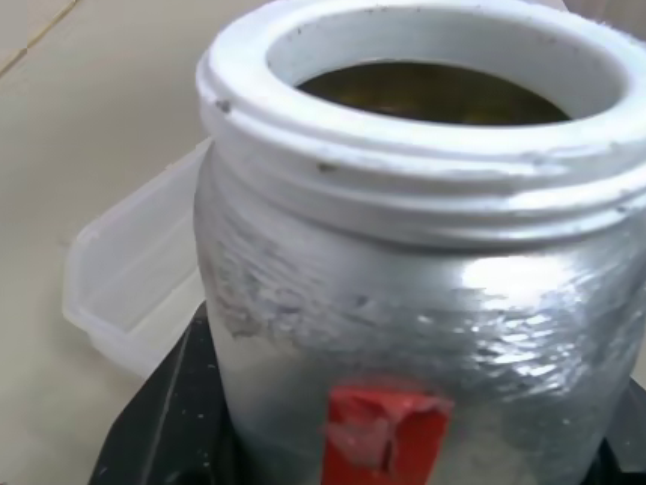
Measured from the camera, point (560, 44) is 6 cm away.
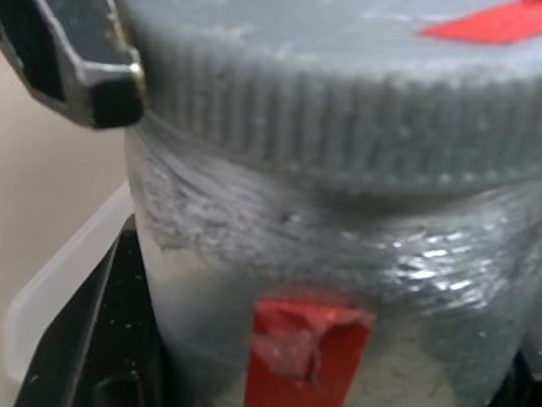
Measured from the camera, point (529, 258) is 6 cm away.
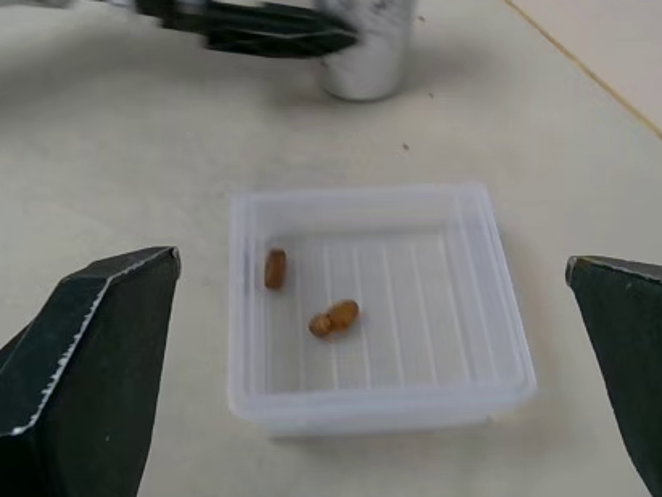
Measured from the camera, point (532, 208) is 31 cm away.
